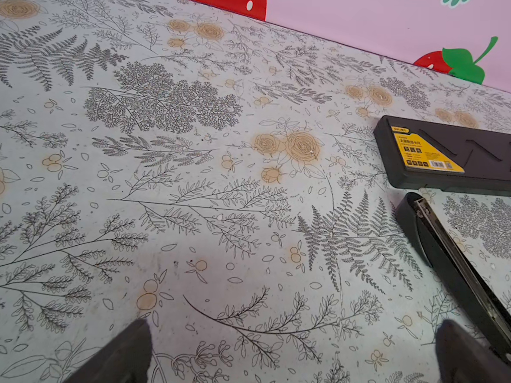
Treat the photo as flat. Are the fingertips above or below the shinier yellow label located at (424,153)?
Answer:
below
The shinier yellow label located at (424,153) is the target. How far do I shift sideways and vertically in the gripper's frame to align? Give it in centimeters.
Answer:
16 cm to the right; 5 cm down
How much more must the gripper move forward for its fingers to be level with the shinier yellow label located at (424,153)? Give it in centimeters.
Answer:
25 cm
